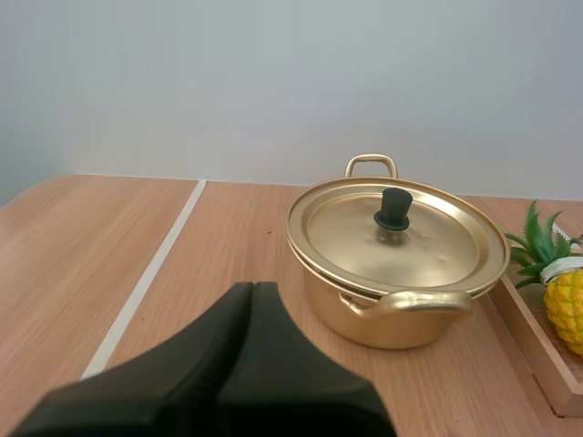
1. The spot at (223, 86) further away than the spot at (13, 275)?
Yes.
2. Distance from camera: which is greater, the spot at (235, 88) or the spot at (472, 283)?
The spot at (235, 88).
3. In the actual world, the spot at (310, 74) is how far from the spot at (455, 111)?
0.182 meters.
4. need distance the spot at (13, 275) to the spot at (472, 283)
0.388 meters.
